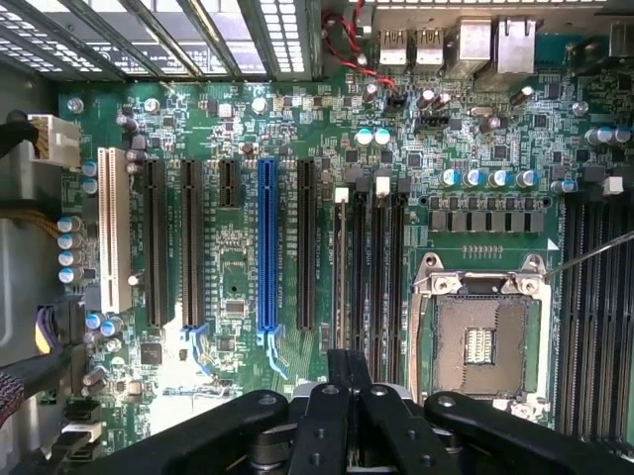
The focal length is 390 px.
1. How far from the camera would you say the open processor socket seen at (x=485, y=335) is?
212 mm
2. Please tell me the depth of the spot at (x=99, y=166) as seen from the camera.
197 mm
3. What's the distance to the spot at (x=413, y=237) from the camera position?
211 mm
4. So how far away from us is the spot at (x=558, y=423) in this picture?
215 mm
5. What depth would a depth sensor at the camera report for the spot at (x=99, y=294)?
212 mm
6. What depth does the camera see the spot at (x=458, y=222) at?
205 mm
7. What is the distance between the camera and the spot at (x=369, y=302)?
212 mm
